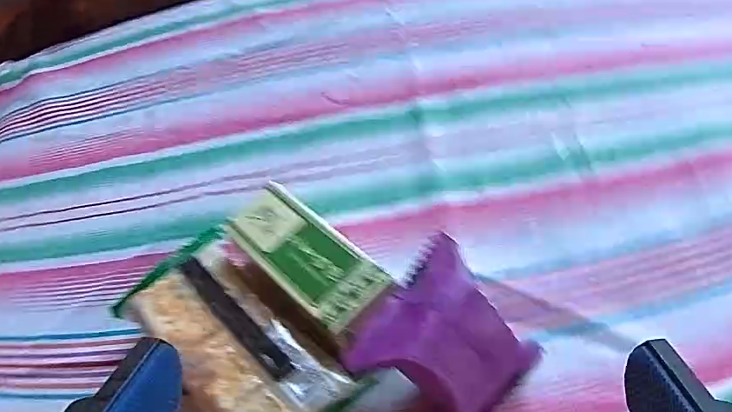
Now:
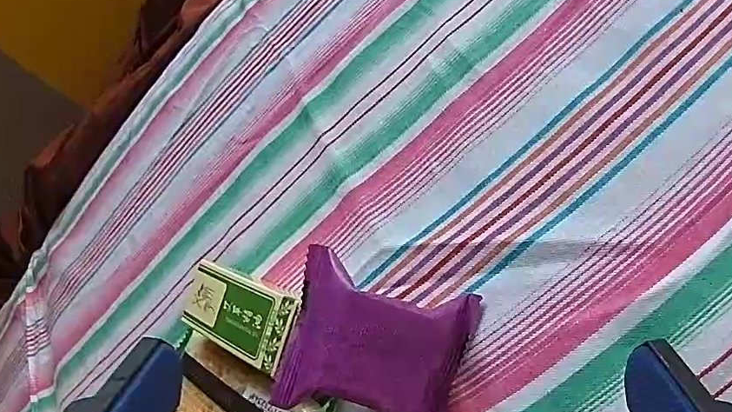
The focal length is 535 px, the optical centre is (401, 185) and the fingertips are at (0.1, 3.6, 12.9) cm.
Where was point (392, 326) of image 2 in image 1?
[495, 338]
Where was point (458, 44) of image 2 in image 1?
[583, 141]
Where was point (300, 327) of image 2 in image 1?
[396, 299]
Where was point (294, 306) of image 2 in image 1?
[388, 277]
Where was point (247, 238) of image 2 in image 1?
[306, 187]
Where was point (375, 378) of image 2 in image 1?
[461, 376]
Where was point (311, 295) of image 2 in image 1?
[428, 276]
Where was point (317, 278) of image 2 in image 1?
[441, 264]
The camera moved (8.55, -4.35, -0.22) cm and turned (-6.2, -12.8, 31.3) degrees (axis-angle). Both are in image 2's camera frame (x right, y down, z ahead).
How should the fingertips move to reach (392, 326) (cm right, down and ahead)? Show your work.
Same point in image 1: (495, 338)
Lens distortion: small
With the camera's turn undone = (495, 338) rotated by (6.2, 12.8, -31.3) degrees = (673, 181)
Shift in x = 673 - 392 = 281 px
Pixels from centre = 673 - 401 = 272 px
Depth = (focal length · move right - pixels from centre · move ahead) / shift = (535 · 8.55 - 272 · (-0.22)) / 281 = (4574.25 - (-59.84)) / 281 = 4634.09 / 281 = 16.5 cm
Right of the camera ≈ -0.3 cm
Down from the camera ≈ 4.5 cm
From the fingertips = (right, down, depth) - fingertips = (-0.3, 4.5, 16.5) - (0.1, 3.6, 12.9) = (-0.4, 0.9, 3.6) cm
Is that point where the fingertips would close? no
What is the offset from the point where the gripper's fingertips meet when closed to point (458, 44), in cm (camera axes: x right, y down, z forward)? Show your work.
Same point in image 1: (583, 141)
Lens distortion: small
With the camera's turn undone = (583, 141) rotated by (6.2, 12.8, -31.3) degrees = (655, -58)
Shift in x = 655 - 458 = 197 px
Pixels from centre = 655 - 401 = 254 px
Depth = (focal length · move right - pixels from centre · move ahead) / shift = (535 · 8.55 - 254 · (-0.22)) / 197 = (4574.25 - (-55.88)) / 197 = 4630.13 / 197 = 23.5 cm
Right of the camera ≈ 2.6 cm
Down from the camera ≈ -6.4 cm
From the fingertips = (right, down, depth) - fingertips = (2.6, -6.4, 23.5) - (0.1, 3.6, 12.9) = (2.5, -10.0, 10.6) cm
Is that point where the fingertips would close? no
